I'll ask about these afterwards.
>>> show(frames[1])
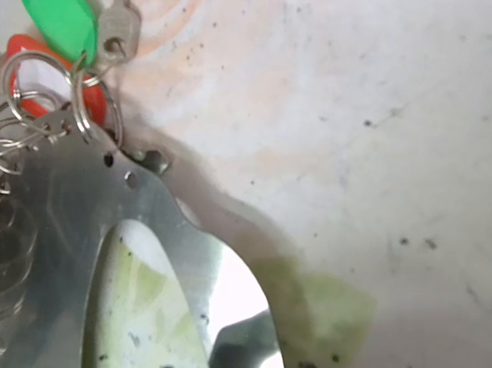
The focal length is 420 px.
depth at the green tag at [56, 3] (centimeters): 12.9
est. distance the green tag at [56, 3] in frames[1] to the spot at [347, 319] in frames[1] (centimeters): 12.1
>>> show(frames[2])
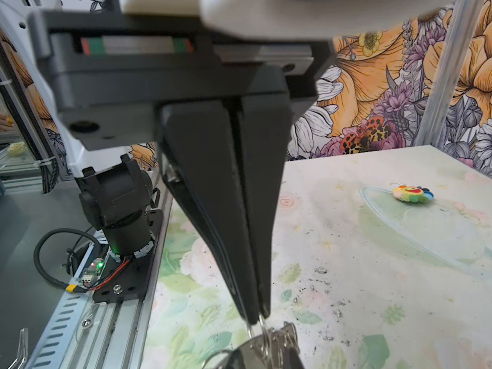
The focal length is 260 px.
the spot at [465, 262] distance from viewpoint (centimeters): 36.7
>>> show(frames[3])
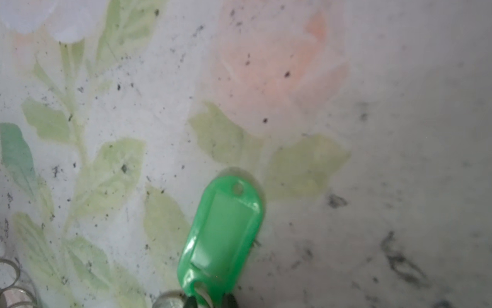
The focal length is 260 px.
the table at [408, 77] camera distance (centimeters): 7.4
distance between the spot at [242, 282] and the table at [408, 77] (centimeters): 7.7
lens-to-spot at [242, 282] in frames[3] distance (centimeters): 9.3
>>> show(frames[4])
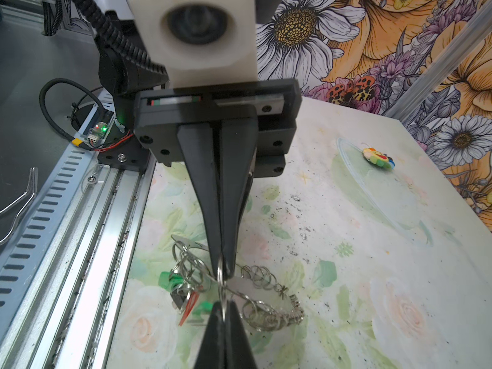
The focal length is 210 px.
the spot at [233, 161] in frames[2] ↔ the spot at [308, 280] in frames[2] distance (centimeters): 32.1
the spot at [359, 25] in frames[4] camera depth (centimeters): 58.4
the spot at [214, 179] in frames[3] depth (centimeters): 9.4
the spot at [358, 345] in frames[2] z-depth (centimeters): 28.0
